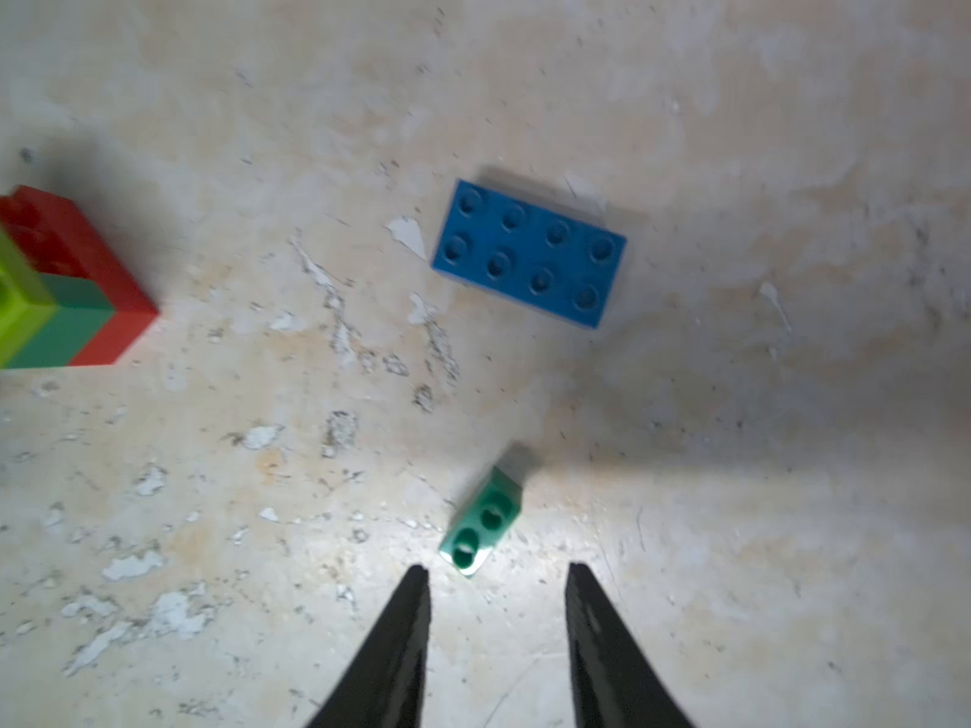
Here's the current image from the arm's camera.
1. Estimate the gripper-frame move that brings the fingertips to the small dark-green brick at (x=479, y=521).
Left by 0.003 m, down by 0.024 m and forward by 0.040 m
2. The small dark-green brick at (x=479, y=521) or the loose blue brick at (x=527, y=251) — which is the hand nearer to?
The small dark-green brick
